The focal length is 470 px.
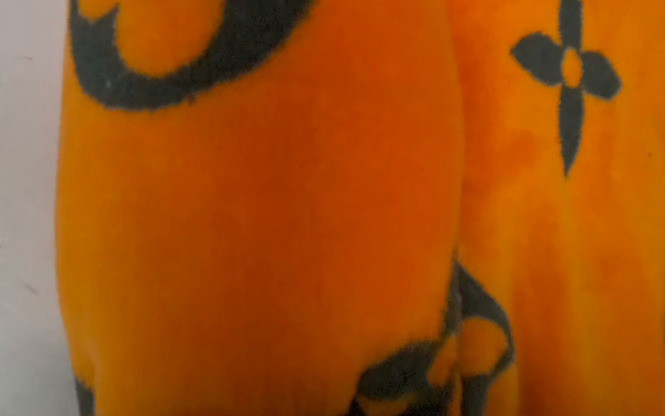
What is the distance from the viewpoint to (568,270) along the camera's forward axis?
15.0cm

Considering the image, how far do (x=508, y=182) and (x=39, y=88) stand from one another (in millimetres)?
128

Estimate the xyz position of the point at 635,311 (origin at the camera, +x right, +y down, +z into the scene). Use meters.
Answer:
(0.086, 0.026, 0.168)

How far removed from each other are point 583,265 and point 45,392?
148 mm

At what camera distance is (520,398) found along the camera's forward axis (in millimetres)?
144

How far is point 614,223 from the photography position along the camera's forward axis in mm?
167

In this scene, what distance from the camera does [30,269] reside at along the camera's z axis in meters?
0.101

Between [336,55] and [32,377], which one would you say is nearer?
[336,55]

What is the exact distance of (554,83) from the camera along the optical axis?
0.499 ft

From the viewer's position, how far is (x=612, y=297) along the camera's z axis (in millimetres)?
163

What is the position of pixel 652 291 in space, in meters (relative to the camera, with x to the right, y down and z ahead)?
(0.093, 0.021, 0.172)

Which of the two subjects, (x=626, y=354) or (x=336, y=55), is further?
(x=626, y=354)

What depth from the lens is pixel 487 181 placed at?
14.0 cm

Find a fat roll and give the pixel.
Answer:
(249,195)

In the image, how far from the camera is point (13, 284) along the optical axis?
99 mm

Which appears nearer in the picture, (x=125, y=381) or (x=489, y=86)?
(x=125, y=381)

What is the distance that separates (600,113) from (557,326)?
2.54 inches
